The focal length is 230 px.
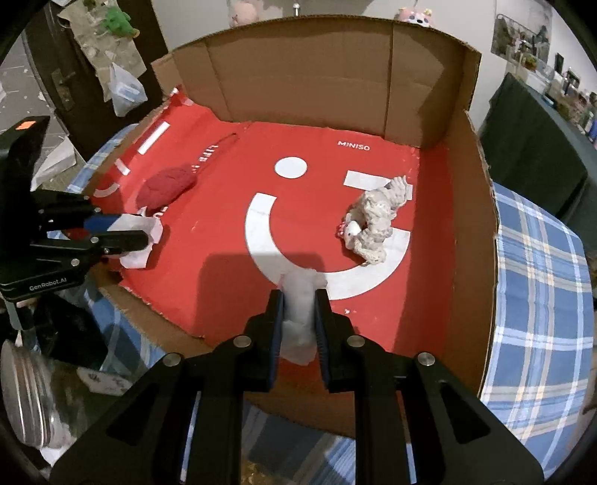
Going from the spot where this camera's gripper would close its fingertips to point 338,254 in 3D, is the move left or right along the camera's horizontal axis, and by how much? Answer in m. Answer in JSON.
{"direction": "right", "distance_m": 0.030}

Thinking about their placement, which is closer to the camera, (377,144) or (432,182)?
(432,182)

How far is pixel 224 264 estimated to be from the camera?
17.5cm

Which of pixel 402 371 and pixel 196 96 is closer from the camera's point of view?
pixel 402 371

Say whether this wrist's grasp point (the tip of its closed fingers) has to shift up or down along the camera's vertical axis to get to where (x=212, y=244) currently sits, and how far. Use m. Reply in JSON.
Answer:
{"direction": "up", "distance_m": 0.031}

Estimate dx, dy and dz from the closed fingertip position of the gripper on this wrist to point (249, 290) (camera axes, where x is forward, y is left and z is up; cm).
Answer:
(3.3, 3.5, -0.2)

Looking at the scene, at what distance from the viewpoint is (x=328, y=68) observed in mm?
187

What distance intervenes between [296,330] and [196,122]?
301 millimetres

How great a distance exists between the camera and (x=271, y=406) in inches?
3.47

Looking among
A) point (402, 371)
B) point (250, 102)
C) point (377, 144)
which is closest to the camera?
point (402, 371)

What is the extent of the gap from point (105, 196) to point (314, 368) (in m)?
0.291

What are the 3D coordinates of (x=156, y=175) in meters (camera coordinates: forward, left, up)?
(0.206, 0.148, 0.067)

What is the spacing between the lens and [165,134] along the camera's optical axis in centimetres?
25.5

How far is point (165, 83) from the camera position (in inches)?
8.97

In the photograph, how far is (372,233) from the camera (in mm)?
140

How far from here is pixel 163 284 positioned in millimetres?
169

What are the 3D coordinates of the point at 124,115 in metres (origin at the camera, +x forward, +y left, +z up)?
(0.903, 0.982, 0.700)

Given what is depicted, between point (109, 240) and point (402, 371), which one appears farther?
point (109, 240)

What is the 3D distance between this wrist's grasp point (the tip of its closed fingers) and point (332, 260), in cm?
5.0

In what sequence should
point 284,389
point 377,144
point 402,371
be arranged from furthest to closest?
point 377,144
point 284,389
point 402,371

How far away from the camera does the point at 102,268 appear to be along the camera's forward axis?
15.9 centimetres

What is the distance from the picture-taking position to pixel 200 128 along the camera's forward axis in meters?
0.279

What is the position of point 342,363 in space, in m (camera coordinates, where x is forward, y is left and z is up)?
(0.067, -0.015, -0.041)

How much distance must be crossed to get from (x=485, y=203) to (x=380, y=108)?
16.1 centimetres

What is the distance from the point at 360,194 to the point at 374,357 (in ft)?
0.524

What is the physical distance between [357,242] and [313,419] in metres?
0.109

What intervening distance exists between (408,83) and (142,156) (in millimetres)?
320
